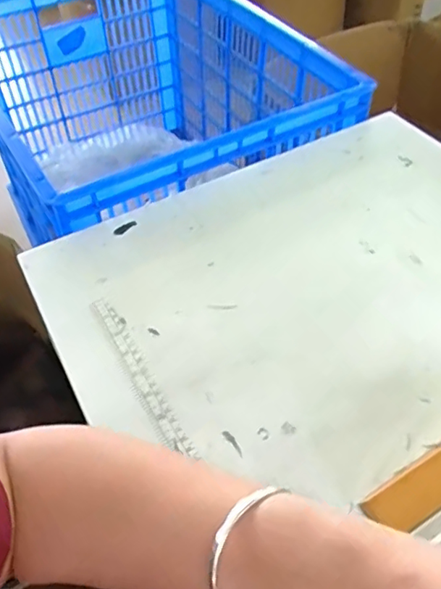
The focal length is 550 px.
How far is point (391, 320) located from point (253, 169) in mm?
288

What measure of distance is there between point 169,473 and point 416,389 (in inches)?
10.70

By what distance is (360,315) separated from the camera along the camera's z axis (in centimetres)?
54.3

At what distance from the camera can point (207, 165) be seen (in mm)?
705

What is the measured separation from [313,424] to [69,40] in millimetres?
1015

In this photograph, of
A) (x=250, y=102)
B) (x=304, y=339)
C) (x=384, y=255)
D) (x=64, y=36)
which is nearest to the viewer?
(x=304, y=339)

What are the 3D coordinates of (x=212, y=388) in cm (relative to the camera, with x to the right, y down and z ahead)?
(-0.7, 8.5, 50.8)

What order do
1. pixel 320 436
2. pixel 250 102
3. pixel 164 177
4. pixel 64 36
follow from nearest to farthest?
pixel 320 436 → pixel 164 177 → pixel 250 102 → pixel 64 36

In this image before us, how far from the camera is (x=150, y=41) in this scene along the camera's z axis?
4.006 ft

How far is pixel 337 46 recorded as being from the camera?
1.170 meters

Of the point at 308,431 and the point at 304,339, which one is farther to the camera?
the point at 304,339

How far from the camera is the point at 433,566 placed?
8.82 inches

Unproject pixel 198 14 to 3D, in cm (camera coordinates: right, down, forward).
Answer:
(-4.5, -56.5, 108.4)

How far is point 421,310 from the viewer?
547mm

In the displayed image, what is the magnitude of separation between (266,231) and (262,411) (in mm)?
230

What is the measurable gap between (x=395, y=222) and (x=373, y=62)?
26.95 inches

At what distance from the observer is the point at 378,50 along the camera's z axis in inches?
45.59

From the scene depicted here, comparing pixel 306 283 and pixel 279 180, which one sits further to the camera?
pixel 279 180

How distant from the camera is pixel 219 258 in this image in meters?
0.609

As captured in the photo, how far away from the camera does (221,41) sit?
1.094m

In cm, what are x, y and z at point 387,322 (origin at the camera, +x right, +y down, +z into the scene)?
(16.0, 2.6, 53.7)

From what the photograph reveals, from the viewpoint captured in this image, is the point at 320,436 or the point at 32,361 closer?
the point at 320,436

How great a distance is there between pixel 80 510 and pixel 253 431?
0.681 feet
